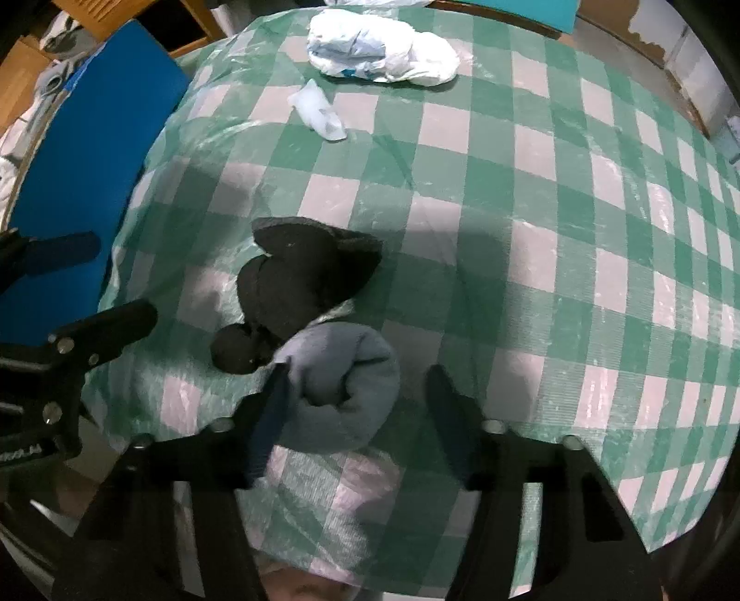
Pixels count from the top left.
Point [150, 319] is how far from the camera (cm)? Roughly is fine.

10cm.

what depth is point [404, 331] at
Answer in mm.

135mm.

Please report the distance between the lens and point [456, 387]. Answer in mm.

127mm.

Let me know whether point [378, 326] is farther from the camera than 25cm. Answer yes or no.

No.

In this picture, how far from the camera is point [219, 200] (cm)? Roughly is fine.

15cm.

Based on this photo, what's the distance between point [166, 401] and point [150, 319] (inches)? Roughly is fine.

3in.

